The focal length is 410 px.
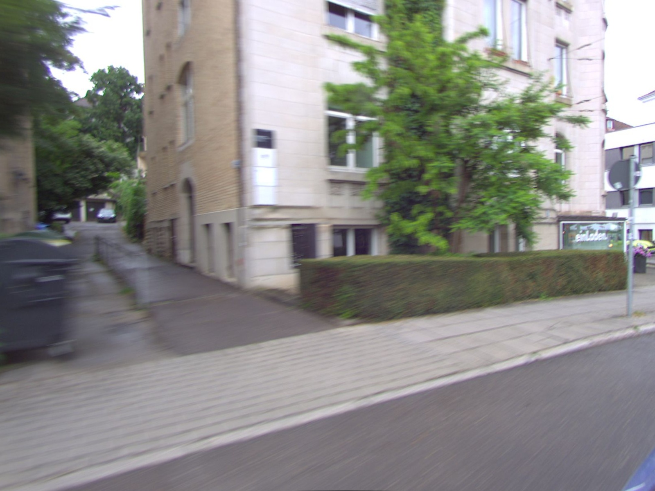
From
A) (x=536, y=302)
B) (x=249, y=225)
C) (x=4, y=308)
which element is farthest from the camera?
(x=249, y=225)

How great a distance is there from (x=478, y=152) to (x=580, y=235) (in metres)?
7.47

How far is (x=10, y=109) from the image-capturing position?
18.3 ft

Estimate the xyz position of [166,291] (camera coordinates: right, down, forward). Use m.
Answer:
(-3.90, 1.07, 10.05)

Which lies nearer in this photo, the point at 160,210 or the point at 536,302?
the point at 536,302

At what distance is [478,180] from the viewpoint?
396 inches

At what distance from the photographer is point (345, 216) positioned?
35.5 ft

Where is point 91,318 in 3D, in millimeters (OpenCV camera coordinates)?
(-4195, 1257, 7453)

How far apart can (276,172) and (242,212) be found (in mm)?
1281

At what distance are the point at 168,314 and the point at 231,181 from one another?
4219 mm

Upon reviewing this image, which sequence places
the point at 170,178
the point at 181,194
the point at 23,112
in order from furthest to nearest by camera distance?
1. the point at 170,178
2. the point at 181,194
3. the point at 23,112

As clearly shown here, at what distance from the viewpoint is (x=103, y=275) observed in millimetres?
13468

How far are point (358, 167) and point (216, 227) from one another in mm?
4389

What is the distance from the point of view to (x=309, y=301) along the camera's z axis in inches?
290

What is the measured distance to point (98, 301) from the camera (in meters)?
9.06

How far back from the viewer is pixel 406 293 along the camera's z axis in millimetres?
7028

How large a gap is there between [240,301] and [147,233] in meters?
15.1

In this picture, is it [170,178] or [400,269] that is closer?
[400,269]

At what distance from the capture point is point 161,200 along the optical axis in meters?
18.9

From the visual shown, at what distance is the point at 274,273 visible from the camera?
9782mm

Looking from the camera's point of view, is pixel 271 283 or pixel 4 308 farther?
pixel 271 283

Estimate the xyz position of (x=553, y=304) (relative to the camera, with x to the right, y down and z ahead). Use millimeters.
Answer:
(4754, 1193, 8339)

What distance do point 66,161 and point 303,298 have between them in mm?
30038
